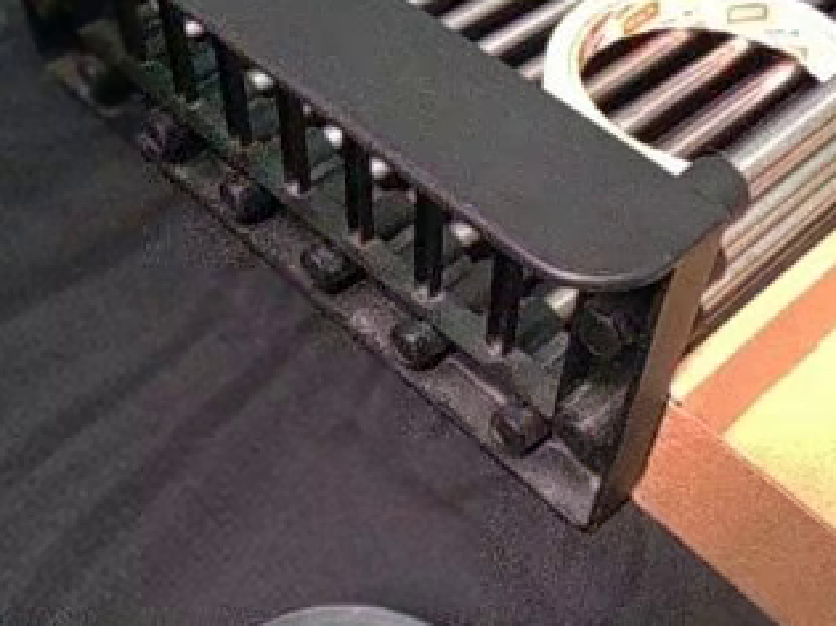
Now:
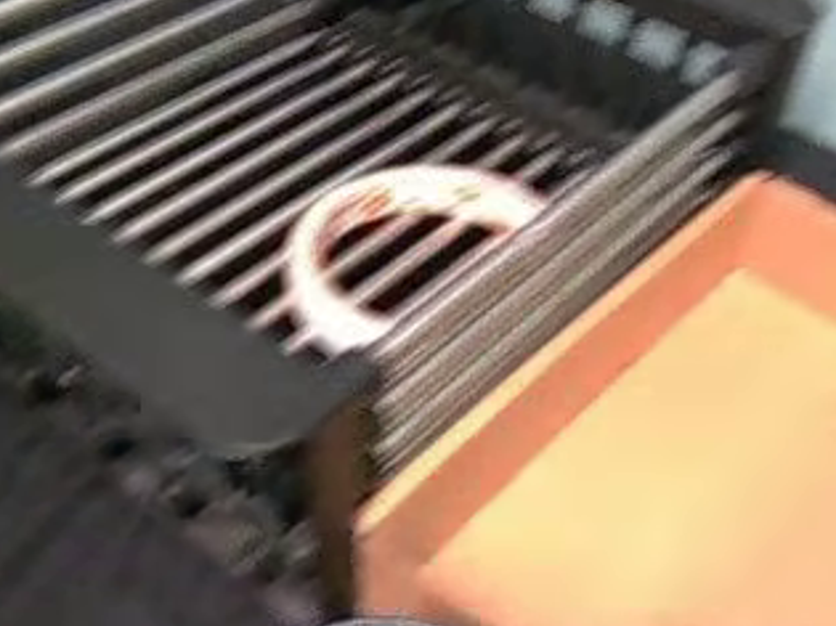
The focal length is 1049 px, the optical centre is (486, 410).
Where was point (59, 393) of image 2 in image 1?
[275, 214]
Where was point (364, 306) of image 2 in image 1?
[633, 134]
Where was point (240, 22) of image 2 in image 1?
out of view
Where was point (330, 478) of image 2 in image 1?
[674, 323]
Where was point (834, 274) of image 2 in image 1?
out of view
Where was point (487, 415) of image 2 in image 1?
[816, 269]
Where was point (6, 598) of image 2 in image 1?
[216, 444]
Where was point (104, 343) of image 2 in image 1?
[398, 124]
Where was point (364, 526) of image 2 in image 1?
[676, 393]
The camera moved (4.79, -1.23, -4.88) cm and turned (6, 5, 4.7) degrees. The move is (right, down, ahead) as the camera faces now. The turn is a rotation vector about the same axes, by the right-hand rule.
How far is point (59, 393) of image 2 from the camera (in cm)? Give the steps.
Match in image 1: (275, 214)
Lens distortion: small
Corrected for the turn = (275, 214) rotated by (-6, -5, -4.7) degrees = (170, 345)
Disparity in x = 170 - 59 = 111 px
Pixels from centre = 170 - 486 = -316 px
Depth = (focal length · move right - pixels from centre · move ahead) / disparity = (1049 · 4.79 - (-316) · (-4.88)) / 111 = (5024.71 - 1542.08) / 111 = 3482.63 / 111 = 31.4 cm
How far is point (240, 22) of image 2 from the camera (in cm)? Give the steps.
Match in image 1: out of view, so can't triangulate
Depth ≈ 42.2 cm
